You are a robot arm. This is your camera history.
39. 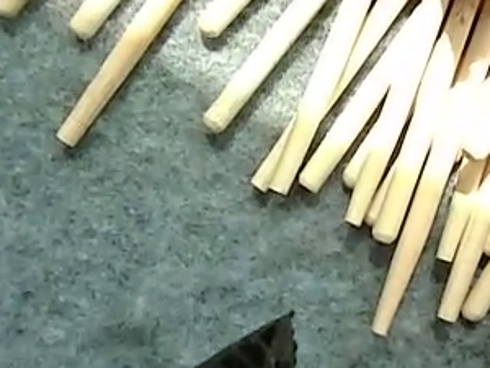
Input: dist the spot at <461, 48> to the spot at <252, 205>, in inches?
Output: Just about 2.6 inches.
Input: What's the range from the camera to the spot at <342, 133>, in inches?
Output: The depth is 7.4 inches.
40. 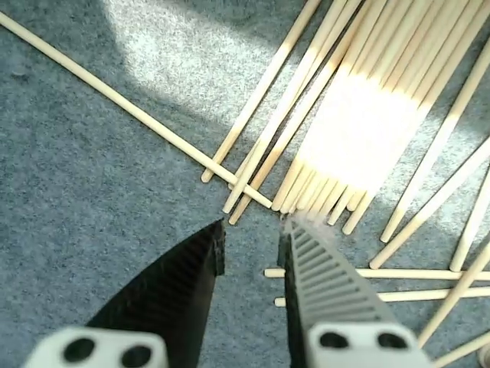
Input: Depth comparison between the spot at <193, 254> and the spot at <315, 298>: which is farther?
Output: I think the spot at <193, 254>.
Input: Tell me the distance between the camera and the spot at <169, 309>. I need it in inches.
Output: Approximately 3.5 inches.
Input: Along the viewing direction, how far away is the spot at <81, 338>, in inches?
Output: About 2.9 inches from the camera.
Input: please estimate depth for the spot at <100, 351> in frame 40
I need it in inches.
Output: Maybe 2.8 inches.
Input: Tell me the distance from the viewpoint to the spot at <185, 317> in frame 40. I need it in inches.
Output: Looks like 3.4 inches.
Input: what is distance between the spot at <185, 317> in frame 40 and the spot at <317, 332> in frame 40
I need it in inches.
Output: I'd say 1.3 inches.
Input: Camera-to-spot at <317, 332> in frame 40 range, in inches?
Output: It's 2.9 inches away.
